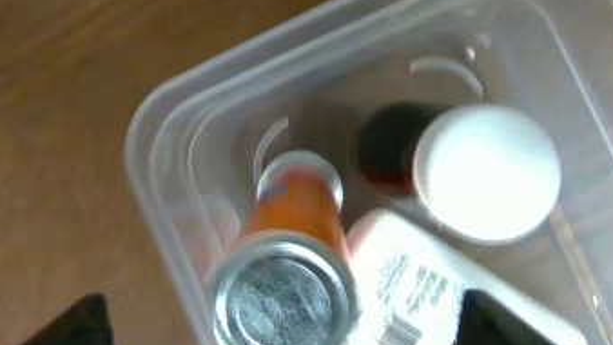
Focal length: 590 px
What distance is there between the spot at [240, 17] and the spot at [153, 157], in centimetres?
7.0 centimetres
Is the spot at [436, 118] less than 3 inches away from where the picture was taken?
nope
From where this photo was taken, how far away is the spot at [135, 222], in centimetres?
25.2 centimetres
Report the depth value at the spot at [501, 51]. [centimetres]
24.1 centimetres
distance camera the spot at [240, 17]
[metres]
0.244 metres
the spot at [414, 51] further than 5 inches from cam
yep
